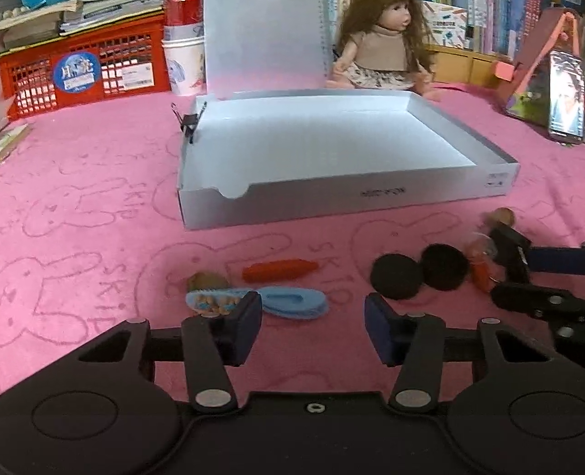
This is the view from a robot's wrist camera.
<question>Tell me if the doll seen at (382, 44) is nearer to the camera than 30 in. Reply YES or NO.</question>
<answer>YES</answer>
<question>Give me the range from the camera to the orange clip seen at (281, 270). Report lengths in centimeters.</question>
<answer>Somewhere near 20.4 cm.</answer>
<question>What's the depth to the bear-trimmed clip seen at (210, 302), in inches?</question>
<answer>About 7.0 in.</answer>
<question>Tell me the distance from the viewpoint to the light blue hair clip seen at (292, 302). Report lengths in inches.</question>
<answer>Roughly 7.2 in.</answer>
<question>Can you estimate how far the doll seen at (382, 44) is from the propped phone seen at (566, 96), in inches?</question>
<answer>14.0 in</answer>
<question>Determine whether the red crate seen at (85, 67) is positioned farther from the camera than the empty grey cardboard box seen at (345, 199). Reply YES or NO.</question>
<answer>YES</answer>
